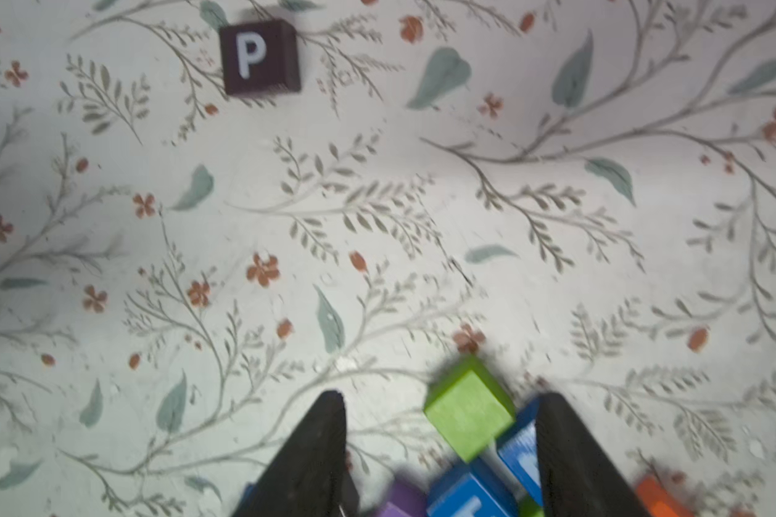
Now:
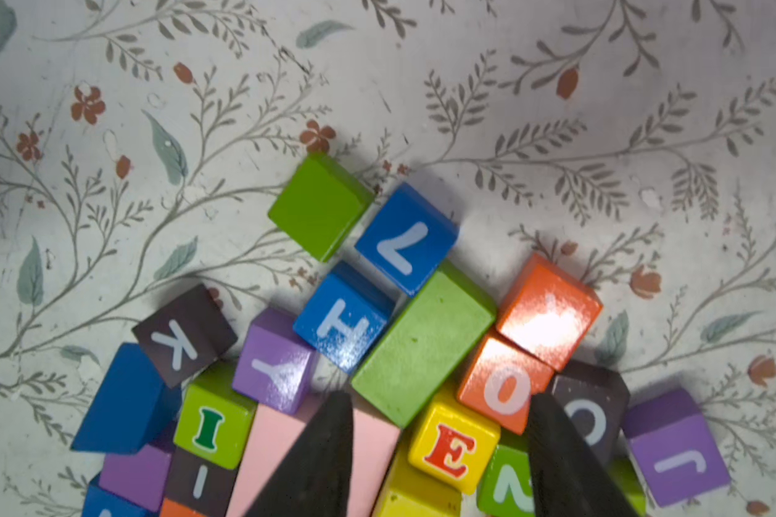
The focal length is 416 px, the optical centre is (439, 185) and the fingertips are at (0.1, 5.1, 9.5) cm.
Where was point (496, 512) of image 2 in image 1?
out of view
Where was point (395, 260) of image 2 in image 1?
[531, 472]
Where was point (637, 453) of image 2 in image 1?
out of view
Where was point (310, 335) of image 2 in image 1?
out of view
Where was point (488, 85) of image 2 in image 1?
[629, 326]
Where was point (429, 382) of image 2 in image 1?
out of view
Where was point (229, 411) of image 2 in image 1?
out of view
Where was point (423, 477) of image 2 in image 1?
out of view
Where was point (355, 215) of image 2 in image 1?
[502, 424]
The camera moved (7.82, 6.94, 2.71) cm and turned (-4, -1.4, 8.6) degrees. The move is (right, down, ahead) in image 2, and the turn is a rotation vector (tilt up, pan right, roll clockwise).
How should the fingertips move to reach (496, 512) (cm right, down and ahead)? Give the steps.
Same point in image 1: out of view, so can't triangulate
Depth by eye ≈ 17.0 cm
Right of the camera ≈ 2.3 cm
Down from the camera ≈ 12.5 cm
From the fingertips = (right, down, depth) - fingertips = (2.3, 12.5, 17.0) - (0.1, 5.1, 9.5) = (2.2, 7.4, 7.5) cm
Between the fingers? no
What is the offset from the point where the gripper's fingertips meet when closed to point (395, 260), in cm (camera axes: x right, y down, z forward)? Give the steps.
Same point in image 1: (531, 472)
Lens distortion: small
With the camera's turn undone = (531, 472) rotated by (4, 1.4, -8.6) degrees = (576, 416)
Parallax in x = 576 - 395 = 181 px
Pixels from centre = 576 - 439 = 137 px
Depth = (focal length × move right - pixels from centre × move ahead) / parallax = (416 × 7.82 - 137 × 2.71) / 181 = (3253.12 - 371.27) / 181 = 2881.85 / 181 = 15.9 cm
Right of the camera ≈ -1.7 cm
Down from the camera ≈ 2.7 cm
From the fingertips = (right, down, depth) - fingertips = (-1.7, 2.7, 15.9) - (0.1, 5.1, 9.5) = (-1.8, -2.4, 6.4) cm
Between the fingers? no
